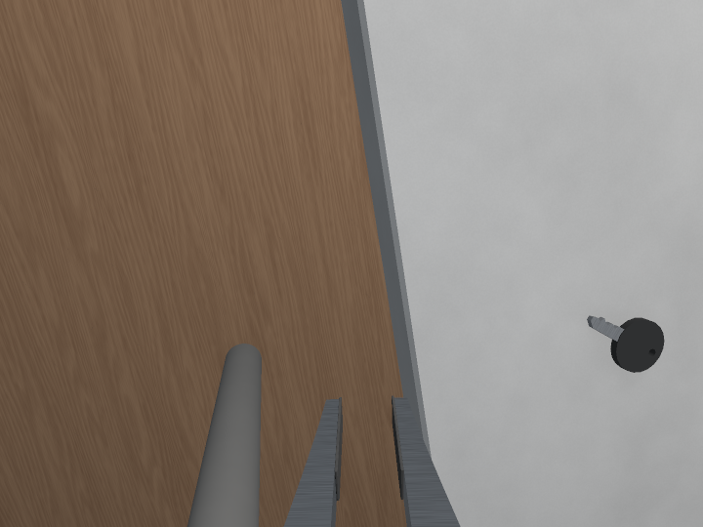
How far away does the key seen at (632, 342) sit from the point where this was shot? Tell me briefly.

About 20.9 cm.

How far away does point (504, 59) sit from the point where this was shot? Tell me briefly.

About 17.6 cm.

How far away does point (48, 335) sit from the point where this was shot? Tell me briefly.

About 100.4 cm.

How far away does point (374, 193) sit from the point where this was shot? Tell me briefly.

About 19.8 cm.

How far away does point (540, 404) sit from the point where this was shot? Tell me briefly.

About 20.9 cm.

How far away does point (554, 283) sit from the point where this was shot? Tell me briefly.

About 19.9 cm.

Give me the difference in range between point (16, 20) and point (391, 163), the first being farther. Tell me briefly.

Close to 71.4 cm.

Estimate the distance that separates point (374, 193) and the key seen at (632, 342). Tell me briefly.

Somewhere around 14.3 cm.

